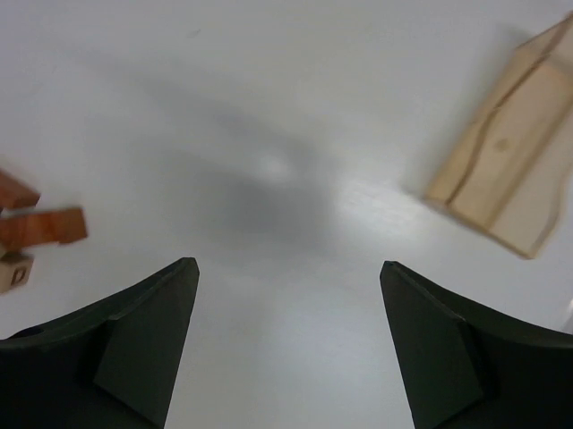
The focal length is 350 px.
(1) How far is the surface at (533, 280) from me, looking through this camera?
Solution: about 332 mm
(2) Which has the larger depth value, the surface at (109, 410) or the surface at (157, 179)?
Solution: the surface at (157, 179)
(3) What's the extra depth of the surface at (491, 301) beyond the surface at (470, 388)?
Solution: about 260 mm
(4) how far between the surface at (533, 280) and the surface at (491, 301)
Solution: about 43 mm
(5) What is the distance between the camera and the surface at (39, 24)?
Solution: about 303 mm
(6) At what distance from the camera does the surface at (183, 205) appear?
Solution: about 324 mm
